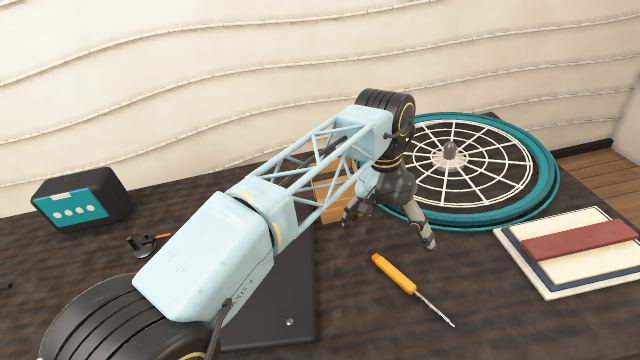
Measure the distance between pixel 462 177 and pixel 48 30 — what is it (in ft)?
5.54

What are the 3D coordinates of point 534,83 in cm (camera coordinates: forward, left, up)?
(186.1, -119.0, 53.5)

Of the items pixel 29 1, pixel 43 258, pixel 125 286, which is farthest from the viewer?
pixel 29 1

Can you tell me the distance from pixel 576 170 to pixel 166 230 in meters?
2.34

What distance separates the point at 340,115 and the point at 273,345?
0.56 m

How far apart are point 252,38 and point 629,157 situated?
7.760 ft

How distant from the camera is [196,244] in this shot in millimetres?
322

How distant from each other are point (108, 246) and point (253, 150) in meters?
0.88

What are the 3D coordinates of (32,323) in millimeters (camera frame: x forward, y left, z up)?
(929, 796, -397)

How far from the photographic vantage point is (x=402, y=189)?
24.01 inches

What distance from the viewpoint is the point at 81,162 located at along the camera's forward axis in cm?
172.5

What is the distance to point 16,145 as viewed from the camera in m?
1.62

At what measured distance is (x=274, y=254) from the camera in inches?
14.74

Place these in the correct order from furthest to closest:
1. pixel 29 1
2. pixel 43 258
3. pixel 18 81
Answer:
pixel 18 81 > pixel 29 1 > pixel 43 258

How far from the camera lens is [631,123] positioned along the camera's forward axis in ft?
6.68

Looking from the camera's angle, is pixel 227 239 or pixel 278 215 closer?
pixel 227 239

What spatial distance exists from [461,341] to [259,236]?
0.61 m

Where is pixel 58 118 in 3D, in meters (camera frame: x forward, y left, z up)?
(1.572, 1.225, 0.288)

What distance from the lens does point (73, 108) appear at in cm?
155.6

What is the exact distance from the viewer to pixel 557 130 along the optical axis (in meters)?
2.09

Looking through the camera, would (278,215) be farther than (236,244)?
Yes

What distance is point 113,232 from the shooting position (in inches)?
46.26

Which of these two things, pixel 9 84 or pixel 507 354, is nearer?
pixel 507 354
